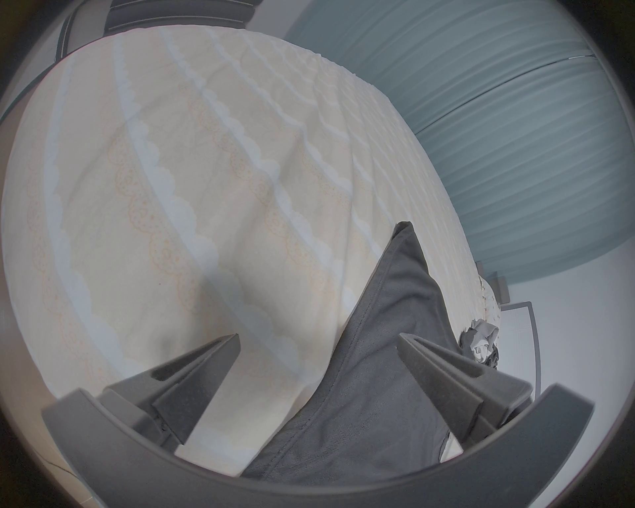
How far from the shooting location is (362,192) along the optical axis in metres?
0.212

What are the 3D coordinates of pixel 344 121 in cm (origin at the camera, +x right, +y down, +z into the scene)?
(4.7, -22.4, 24.3)

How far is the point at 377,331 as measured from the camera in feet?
0.510

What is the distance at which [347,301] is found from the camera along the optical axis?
0.151 metres

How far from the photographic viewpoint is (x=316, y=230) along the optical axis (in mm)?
148

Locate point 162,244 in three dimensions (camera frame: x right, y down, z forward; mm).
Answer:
(-87, -6, 77)

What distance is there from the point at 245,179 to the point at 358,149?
207 millimetres

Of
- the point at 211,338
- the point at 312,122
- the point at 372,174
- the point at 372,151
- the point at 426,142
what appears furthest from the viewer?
the point at 426,142

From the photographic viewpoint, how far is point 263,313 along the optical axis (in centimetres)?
10.6

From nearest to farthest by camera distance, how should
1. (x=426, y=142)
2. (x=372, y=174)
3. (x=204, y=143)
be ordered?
1. (x=204, y=143)
2. (x=372, y=174)
3. (x=426, y=142)

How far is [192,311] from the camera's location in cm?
8.0

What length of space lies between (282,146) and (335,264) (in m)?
0.124

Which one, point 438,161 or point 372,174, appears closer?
point 372,174

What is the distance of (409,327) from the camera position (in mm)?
194

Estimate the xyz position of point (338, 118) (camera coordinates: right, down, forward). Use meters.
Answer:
(0.037, -0.223, 0.237)

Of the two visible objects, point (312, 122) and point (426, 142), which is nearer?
point (312, 122)

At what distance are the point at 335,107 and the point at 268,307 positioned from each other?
0.337 metres

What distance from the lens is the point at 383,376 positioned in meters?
0.144

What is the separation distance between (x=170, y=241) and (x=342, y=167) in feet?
0.626

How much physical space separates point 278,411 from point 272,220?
0.137 metres

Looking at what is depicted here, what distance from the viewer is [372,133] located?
0.325 metres

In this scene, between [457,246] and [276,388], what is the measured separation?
0.826m
